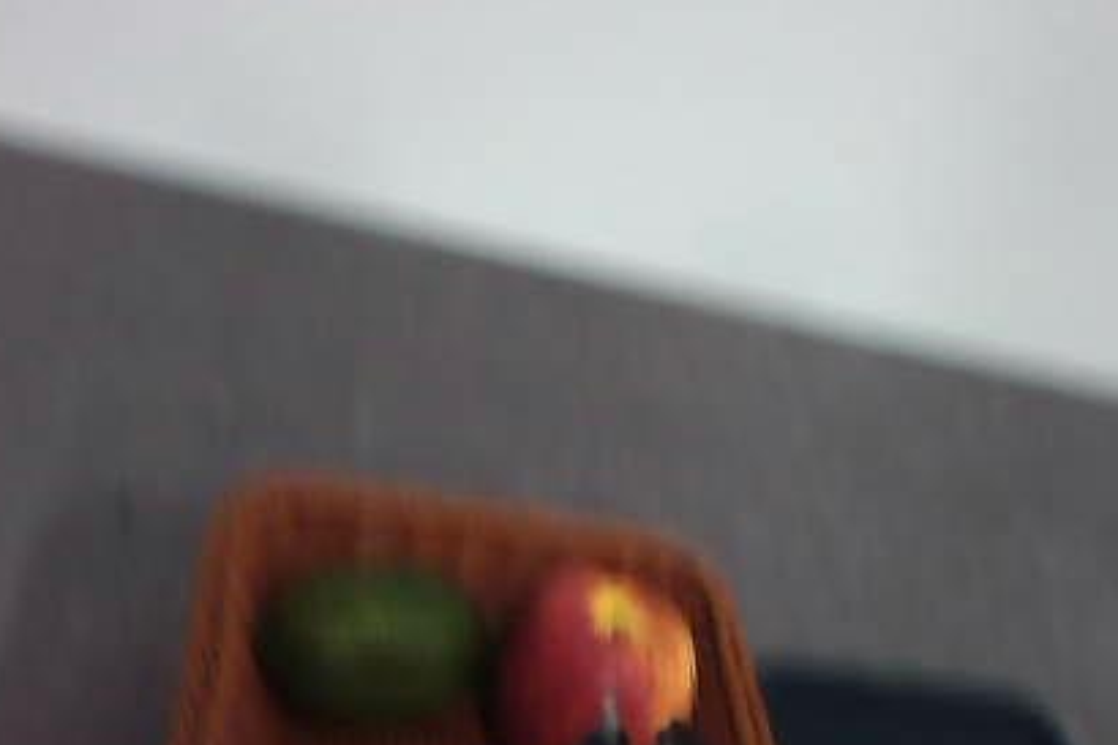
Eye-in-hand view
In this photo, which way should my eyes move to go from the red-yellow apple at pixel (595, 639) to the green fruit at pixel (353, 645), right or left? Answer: left
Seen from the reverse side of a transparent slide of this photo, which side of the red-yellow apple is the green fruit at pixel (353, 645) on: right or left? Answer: right
